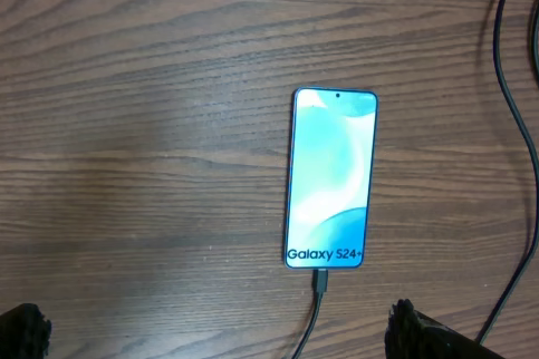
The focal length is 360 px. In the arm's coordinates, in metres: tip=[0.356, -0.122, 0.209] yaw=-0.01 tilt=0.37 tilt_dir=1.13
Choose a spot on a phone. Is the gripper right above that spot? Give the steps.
Phone: at (334, 112)
Spot straight below the gripper: (179, 205)
Error right in the image ~ 0.130 m
Error up in the image ~ 0.080 m
Image right, in the arm's axes = (cos(yaw), sin(yaw)) = (cos(-0.01), sin(-0.01)) = (1.000, -0.010)
Image up, in the arm's axes = (-sin(yaw), cos(yaw)) = (0.010, 1.000)
Move = error right * image right + error up * image up = 0.130 * (1.000, -0.010) + 0.080 * (0.010, 1.000) = (0.131, 0.079) m
New position = tip + move = (0.356, -0.122) + (0.131, 0.079) = (0.487, -0.043) m
Distance to move = sqrt(0.131**2 + 0.079**2) = 0.153 m
Lined up (within 0.02 m)? 0.153 >= 0.02, so no
